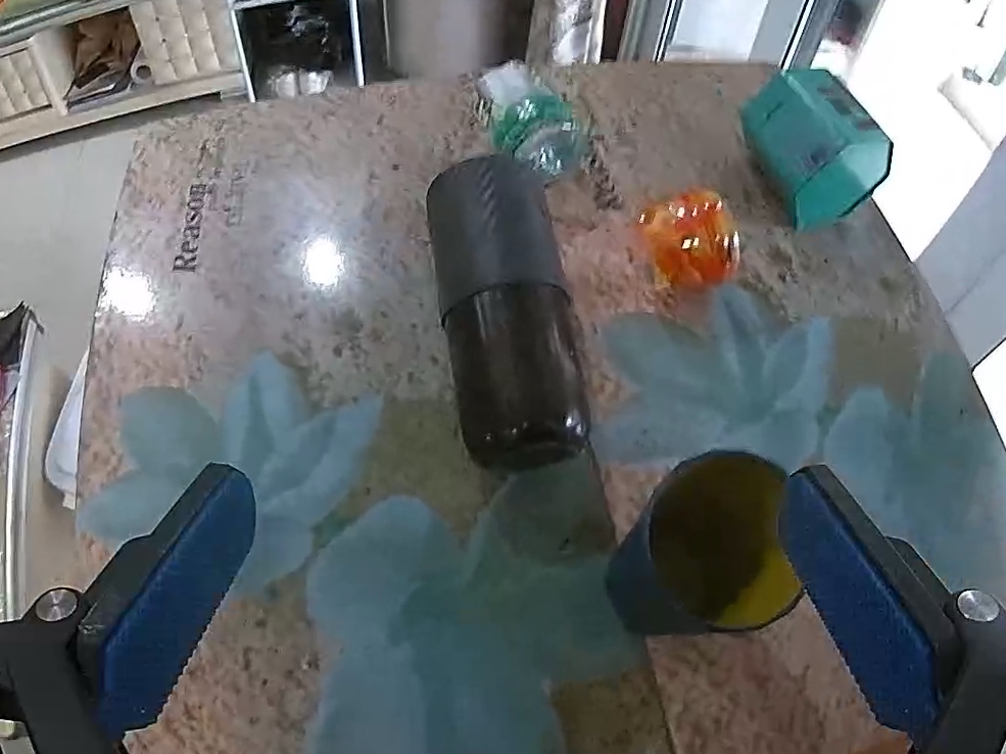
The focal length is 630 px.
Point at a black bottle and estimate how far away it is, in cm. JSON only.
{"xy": [501, 291], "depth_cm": 33.4}
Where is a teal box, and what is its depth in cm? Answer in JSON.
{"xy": [820, 148], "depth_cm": 41.5}
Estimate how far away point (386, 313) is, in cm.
40.5
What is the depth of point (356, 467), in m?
0.345
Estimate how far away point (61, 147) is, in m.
1.499
